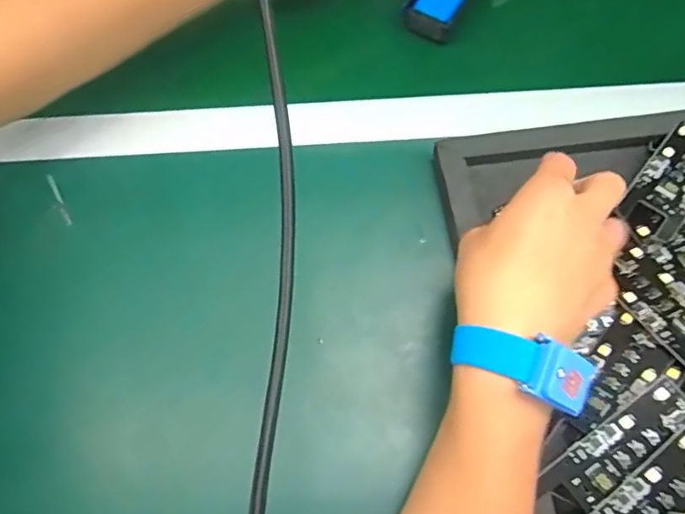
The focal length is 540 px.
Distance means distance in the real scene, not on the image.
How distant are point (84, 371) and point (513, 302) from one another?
29.5 cm

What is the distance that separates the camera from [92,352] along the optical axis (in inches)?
15.14

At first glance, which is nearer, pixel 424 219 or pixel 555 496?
pixel 555 496

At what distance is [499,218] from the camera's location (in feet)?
0.95

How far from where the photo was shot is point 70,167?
41.5cm

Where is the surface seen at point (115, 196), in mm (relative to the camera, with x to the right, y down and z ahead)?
(-171, -46, 412)

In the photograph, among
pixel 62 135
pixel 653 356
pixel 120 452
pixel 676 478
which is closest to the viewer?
pixel 676 478

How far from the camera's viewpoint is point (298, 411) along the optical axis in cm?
35.9

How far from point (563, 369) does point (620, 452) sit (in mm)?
96

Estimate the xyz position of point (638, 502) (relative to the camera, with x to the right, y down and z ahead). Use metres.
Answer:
(0.159, 0.132, 0.287)

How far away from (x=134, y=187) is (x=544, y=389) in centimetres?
32.4

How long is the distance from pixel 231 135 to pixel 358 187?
0.11 metres

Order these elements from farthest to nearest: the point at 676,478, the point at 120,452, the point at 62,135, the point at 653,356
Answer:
the point at 62,135 → the point at 120,452 → the point at 653,356 → the point at 676,478

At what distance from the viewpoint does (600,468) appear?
29.7cm

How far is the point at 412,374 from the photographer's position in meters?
0.35

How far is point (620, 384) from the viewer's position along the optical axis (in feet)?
1.05

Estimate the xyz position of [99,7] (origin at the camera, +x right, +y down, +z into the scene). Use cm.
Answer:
(-16.1, -16.5, 36.3)

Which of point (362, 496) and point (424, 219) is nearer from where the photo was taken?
point (362, 496)

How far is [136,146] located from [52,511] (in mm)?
261

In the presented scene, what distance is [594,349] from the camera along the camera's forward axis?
0.34 metres

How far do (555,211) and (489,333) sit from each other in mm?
76

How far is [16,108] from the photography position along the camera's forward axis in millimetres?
375
